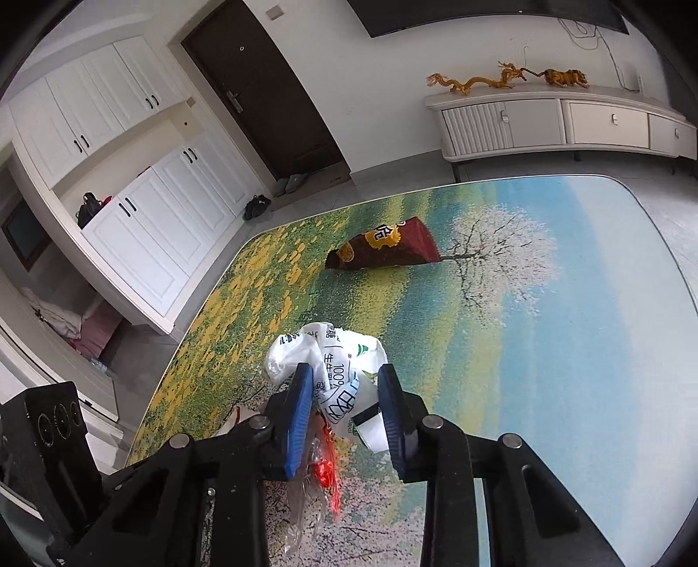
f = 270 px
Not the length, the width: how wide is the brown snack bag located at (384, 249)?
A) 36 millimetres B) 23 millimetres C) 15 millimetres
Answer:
A
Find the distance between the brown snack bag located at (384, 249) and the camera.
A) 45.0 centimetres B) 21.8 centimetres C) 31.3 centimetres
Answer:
B
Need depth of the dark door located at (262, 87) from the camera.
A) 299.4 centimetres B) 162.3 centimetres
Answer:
B
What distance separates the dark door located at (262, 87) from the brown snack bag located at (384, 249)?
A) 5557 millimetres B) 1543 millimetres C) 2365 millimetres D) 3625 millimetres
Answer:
C
